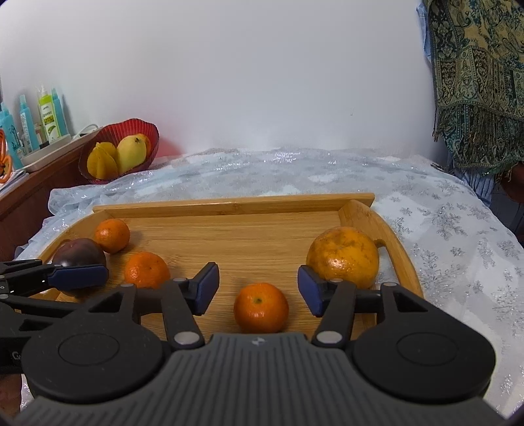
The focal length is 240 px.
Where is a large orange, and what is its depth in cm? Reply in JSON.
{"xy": [344, 256], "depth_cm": 14.5}
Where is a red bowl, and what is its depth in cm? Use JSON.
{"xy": [128, 129], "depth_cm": 55.0}
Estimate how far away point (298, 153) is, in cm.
45.5
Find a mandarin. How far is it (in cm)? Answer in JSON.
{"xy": [261, 308], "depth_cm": 14.0}
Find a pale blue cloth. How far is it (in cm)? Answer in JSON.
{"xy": [442, 229], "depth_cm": 22.4}
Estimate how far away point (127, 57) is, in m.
0.501
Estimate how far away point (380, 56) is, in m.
0.434
